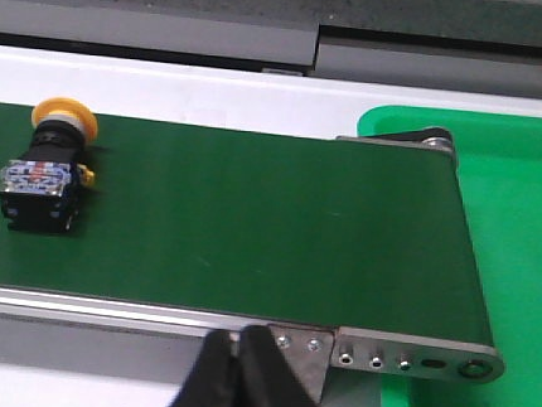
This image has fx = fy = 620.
Question: What distance is pixel [531, 300] from the camera at?
Answer: That's 415 mm.

Question: Please tell me the depth of pixel [214, 383] as seen from the camera.
Answer: Around 89 mm.

Question: How do pixel [359, 247] and pixel [528, 224] compare, which is closer to the camera?
Answer: The closer one is pixel [359, 247].

Question: Report the depth value at pixel [436, 204].
Answer: About 373 mm.

Question: What's the camera's distance to pixel [284, 175]?
Answer: Depth: 380 mm.

Question: Report the depth value at pixel [264, 88].
Answer: 571 mm from the camera.

Question: Could you work out the distance between pixel [359, 247] and pixel [436, 204]?
Answer: Somewhere around 63 mm.

